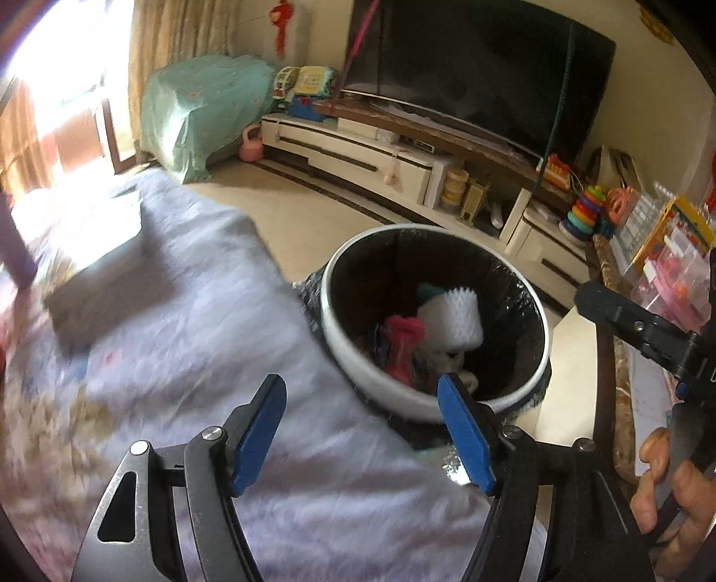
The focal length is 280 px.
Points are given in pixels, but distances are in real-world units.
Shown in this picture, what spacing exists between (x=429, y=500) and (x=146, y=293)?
0.29 m

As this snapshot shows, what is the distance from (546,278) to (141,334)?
1234mm

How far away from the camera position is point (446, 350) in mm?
238

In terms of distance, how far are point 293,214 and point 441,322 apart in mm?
1123

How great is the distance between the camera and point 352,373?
0.17 metres

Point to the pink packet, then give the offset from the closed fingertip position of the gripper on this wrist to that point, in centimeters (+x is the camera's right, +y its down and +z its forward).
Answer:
(403, 345), offset (3.6, -0.2, 10.7)

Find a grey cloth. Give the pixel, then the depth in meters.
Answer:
(179, 323), 0.191 meters

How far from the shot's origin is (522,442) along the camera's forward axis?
6.4cm

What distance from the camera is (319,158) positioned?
1.31m

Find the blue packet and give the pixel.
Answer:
(428, 291)

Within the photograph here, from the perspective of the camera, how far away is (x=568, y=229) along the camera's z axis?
827mm

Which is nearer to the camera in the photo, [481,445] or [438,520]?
[481,445]

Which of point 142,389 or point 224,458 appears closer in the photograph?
point 224,458

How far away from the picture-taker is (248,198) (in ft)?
4.18

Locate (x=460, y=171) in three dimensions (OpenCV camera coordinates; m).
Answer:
(0.419, -0.576, 1.030)

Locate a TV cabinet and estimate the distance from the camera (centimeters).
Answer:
[381, 157], 110.8 centimeters

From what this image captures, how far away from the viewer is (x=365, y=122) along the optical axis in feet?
3.51

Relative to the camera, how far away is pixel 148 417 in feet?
0.46

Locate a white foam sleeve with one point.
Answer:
[452, 318]

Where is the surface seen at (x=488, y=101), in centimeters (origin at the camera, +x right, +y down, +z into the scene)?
(53.4, -86.8, 84.4)

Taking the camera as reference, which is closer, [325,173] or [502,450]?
[502,450]

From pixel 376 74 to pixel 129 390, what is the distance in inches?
60.82

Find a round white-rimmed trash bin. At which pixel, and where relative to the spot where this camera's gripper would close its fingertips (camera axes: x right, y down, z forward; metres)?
(358, 376), offset (-0.002, 0.008, 0.038)
